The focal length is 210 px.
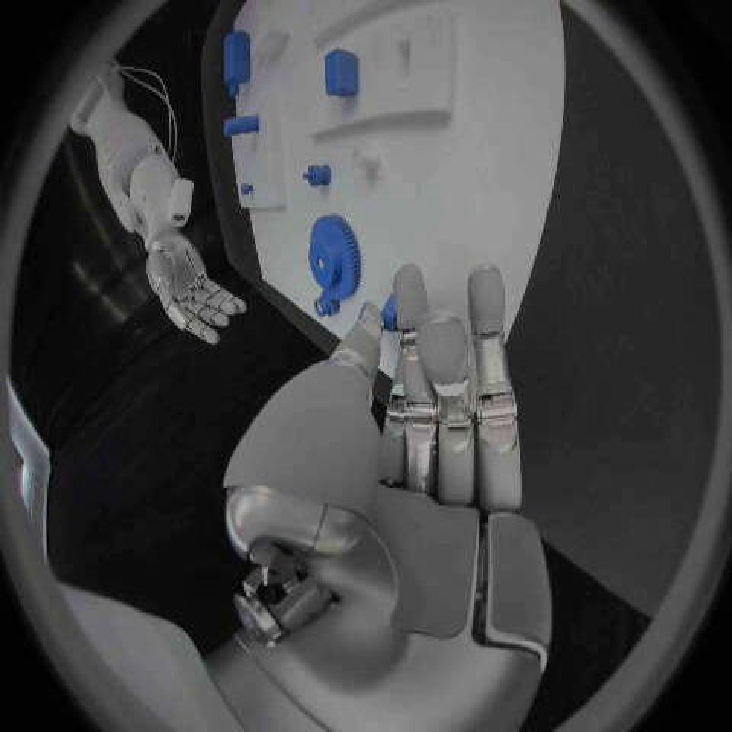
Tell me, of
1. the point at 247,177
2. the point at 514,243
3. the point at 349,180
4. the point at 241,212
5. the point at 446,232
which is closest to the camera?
the point at 514,243

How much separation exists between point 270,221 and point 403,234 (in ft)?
0.685

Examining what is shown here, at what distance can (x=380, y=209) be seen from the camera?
4.97 inches

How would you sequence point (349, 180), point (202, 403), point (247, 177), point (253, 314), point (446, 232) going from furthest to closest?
point (253, 314)
point (202, 403)
point (247, 177)
point (349, 180)
point (446, 232)

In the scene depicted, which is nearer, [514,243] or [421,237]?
[514,243]

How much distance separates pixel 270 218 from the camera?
0.231m

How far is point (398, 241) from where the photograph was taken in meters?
0.129

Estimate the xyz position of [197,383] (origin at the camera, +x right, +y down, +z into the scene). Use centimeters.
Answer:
(-70.3, 5.8, 67.9)

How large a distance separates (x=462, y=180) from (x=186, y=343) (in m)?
1.231

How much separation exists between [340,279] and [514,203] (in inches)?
5.30

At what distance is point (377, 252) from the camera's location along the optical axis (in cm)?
14.5

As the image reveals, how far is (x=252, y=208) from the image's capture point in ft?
0.864

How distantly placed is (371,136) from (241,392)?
75.7cm

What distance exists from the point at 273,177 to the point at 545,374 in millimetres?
289

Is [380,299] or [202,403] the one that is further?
[202,403]

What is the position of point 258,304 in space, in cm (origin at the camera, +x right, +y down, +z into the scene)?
(-59.5, -26.9, 101.3)

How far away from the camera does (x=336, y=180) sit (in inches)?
5.43

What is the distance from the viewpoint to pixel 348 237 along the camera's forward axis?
5.80 inches

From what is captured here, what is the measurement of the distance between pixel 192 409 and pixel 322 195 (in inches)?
31.91

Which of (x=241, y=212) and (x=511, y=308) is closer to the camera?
(x=511, y=308)

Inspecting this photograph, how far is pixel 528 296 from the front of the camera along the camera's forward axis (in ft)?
0.307

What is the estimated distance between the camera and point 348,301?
19.1cm

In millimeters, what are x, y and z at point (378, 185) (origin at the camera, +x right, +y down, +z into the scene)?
(7, -97, 117)
